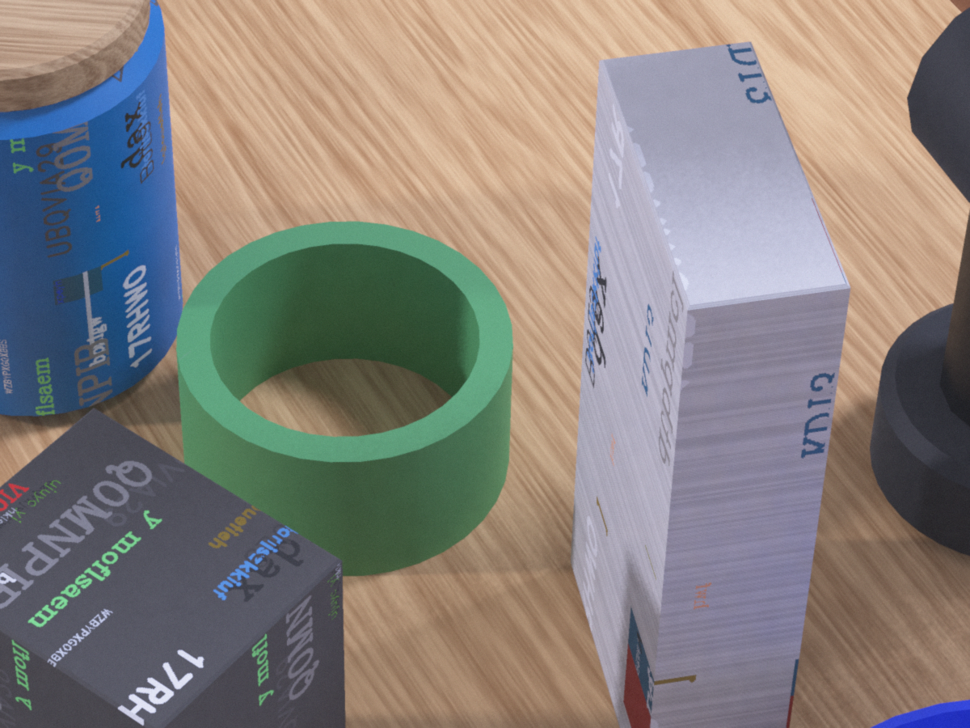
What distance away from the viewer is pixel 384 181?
1.04m

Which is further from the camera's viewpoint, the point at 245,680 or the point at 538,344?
the point at 538,344

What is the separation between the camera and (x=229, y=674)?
746mm

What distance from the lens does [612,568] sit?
2.843ft

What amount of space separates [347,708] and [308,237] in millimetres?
144

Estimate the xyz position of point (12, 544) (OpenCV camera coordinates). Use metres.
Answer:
(-0.111, 0.042, 0.767)

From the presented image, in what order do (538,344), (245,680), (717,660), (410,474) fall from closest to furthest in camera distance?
(245,680)
(717,660)
(410,474)
(538,344)

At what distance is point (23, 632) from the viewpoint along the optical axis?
74.9cm

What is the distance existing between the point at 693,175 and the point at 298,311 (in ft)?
0.74

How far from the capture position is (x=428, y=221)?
102.5 centimetres

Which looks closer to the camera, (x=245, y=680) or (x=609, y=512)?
(x=245, y=680)

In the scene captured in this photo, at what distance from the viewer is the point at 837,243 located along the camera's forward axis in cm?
102.1

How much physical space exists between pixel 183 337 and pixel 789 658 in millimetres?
201

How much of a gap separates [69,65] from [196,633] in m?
0.19

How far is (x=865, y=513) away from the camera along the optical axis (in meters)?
0.94

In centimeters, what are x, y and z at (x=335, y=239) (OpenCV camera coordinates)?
(-4.3, -3.6, 94.9)

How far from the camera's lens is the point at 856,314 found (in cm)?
100.0
